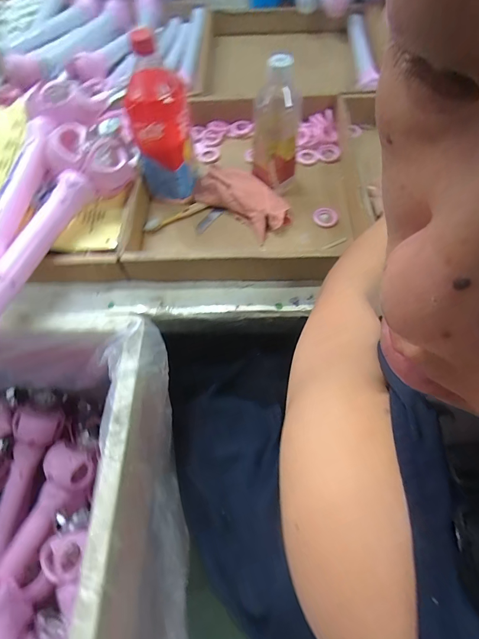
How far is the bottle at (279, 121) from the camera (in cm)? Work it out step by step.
Endpoints: (279, 53), (275, 189)
Real size ~ 19.9 cm
Size in the image = sqrt((279 - 275)**2 + (189 - 53)**2) = 136 px
Focal length ~ 340 px
Distance from the camera = focal length * real size / size in the image = 340 * 19.9 / 136 = 49.7 cm
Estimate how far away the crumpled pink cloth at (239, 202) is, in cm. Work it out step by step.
Endpoints: (202, 173), (284, 225)
Real size ~ 15.9 cm
Size in the image = sqrt((284 - 202)**2 + (225 - 173)**2) = 97 px
Distance from the camera = focal length * real size / size in the image = 340 * 15.9 / 97 = 55.7 cm
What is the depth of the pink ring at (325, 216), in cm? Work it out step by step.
Endpoints: (312, 218), (338, 218)
Real size ~ 4.1 cm
Size in the image = 338 - 312 = 26 px
Distance from the camera = focal length * real size / size in the image = 340 * 4.1 / 26 = 53.6 cm
